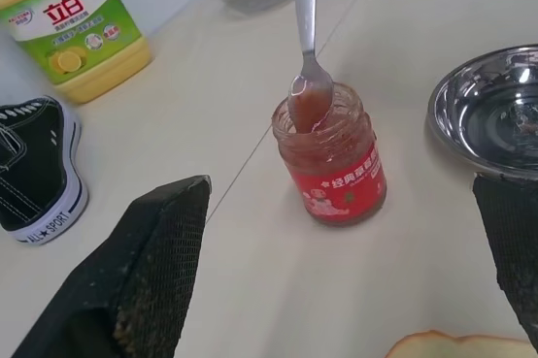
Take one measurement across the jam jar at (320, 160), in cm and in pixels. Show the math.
Physical span: about 5.3 cm
Edges: (289, 172), (375, 142)
Span in pixels = sqrt((375 - 289)^2 + (172 - 142)^2) = 91 px
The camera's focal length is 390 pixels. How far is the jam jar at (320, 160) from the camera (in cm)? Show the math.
Depth = focal length * physical span / span in pixels = 390 * 5.3 / 91 = 22.7 cm
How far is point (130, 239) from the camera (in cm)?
6.6
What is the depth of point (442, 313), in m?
0.196
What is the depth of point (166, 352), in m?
0.071
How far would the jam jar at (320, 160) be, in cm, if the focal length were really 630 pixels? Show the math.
Depth = focal length * physical span / span in pixels = 630 * 5.3 / 91 = 36.7 cm
